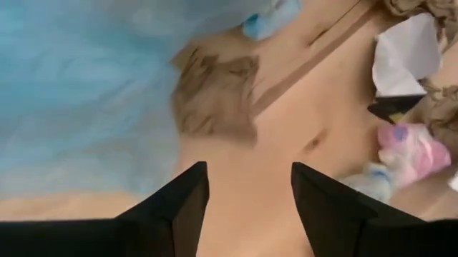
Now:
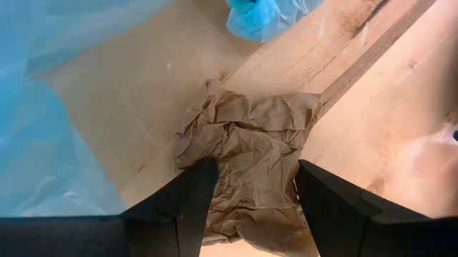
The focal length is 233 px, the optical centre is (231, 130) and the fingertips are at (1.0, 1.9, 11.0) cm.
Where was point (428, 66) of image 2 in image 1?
[350, 69]
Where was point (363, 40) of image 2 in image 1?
[313, 49]
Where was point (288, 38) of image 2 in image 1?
[271, 45]
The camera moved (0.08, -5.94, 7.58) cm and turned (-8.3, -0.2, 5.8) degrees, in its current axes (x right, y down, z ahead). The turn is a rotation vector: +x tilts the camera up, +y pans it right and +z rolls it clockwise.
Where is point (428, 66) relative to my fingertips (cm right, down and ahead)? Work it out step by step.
Match in image 1: (350, 69)
Lens distortion: small
Corrected for the turn = (350, 69) rotated by (8.3, 0.2, -5.8) degrees = (349, 18)
Shift in x = 349 - 428 = -79 px
Pixels from centre = 349 - 231 = 118 px
Depth = (focal length × move right - pixels from centre × move ahead) / shift = (233 × 0.08 - 118 × 7.58) / (-79) = (18.64 - 894.44) / (-79) = -875.8 / (-79) = 11.1 cm
Right of the camera ≈ 9.6 cm
Down from the camera ≈ -3.1 cm
From the fingertips = (right, down, depth) - fingertips = (9.6, -3.1, 11.1) - (1.0, 1.9, 11.0) = (8.6, -5.0, 0.1) cm
Is that point where the fingertips would close? no
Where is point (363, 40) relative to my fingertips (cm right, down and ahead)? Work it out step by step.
Match in image 1: (313, 49)
Lens distortion: small
Corrected for the turn = (313, 49) rotated by (8.3, 0.2, -5.8) degrees = (308, 0)
Shift in x = 308 - 363 = -55 px
Pixels from centre = 308 - 231 = 77 px
Depth = (focal length × move right - pixels from centre × move ahead) / shift = (233 × 0.08 - 77 × 7.58) / (-55) = (18.64 - 583.66) / (-55) = -565.02 / (-55) = 10.3 cm
Right of the camera ≈ 6.0 cm
Down from the camera ≈ -4.1 cm
From the fingertips = (right, down, depth) - fingertips = (6.0, -4.1, 10.3) - (1.0, 1.9, 11.0) = (5.0, -6.0, -0.7) cm
Is that point where the fingertips would close? no
